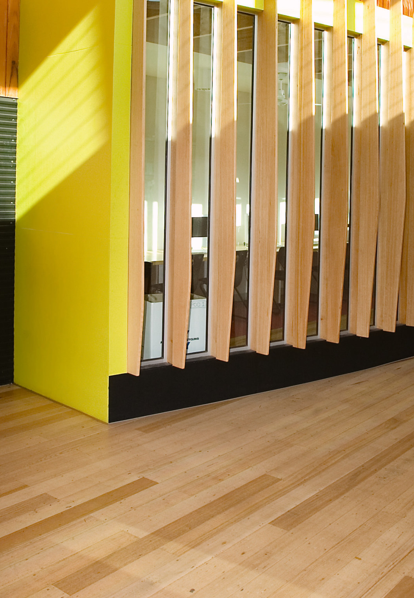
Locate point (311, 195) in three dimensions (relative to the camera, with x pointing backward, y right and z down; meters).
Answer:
(-5.76, 0.85, -0.86)

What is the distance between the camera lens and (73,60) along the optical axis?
16.0ft

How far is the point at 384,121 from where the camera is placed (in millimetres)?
6446

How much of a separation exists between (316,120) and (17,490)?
368cm

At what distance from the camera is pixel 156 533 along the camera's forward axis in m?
3.59

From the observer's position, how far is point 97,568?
329 cm

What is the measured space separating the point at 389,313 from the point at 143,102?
10.7ft

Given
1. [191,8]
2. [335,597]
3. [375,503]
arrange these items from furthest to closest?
[191,8] → [375,503] → [335,597]

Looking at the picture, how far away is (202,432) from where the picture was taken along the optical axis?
4.91m

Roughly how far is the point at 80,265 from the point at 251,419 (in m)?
1.57

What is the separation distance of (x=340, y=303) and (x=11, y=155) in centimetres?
300

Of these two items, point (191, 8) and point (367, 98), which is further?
point (367, 98)

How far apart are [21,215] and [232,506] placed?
2.94m

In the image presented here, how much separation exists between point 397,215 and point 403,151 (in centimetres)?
59

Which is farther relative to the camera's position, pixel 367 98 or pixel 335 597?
pixel 367 98

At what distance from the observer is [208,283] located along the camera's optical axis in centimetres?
539

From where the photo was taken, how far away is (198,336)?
18.2 feet

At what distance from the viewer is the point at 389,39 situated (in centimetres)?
632

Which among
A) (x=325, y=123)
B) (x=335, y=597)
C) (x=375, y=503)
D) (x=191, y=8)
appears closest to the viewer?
(x=335, y=597)

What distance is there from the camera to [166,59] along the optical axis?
16.3 ft

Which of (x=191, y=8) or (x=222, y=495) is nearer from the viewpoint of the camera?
(x=222, y=495)

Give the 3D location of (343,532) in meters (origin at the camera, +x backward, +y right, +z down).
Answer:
(-3.64, 0.64, 1.03)

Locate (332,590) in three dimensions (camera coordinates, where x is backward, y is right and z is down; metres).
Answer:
(-3.17, 0.50, 1.11)
